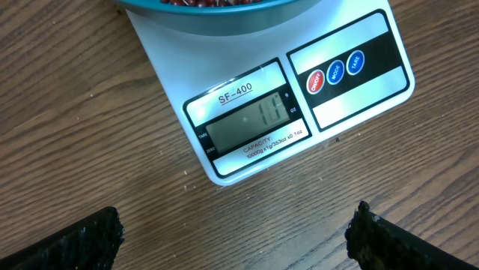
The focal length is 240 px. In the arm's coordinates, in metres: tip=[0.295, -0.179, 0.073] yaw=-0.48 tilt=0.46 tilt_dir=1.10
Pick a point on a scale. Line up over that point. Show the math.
Scale: at (272, 88)
Going straight down, the gripper lands at: (239, 183)
Offset right in the picture ≈ 0.020 m
Offset up in the picture ≈ 0.065 m
Picture right, in the arm's axes = (cos(yaw), sin(yaw)) = (cos(-0.48), sin(-0.48)) = (0.887, -0.462)
Picture up, in the arm's axes = (-sin(yaw), cos(yaw)) = (0.462, 0.887)
Move = offset right × picture right + offset up × picture up = 0.020 × (0.887, -0.462) + 0.065 × (0.462, 0.887) = (0.048, 0.048) m
Goal = tip + move = (0.295, -0.179) + (0.048, 0.048) = (0.343, -0.131) m
Length of the move = √(0.048² + 0.048²) = 0.068 m
Already lined up (within 0.02 m)? 0.068 ≥ 0.02, so no
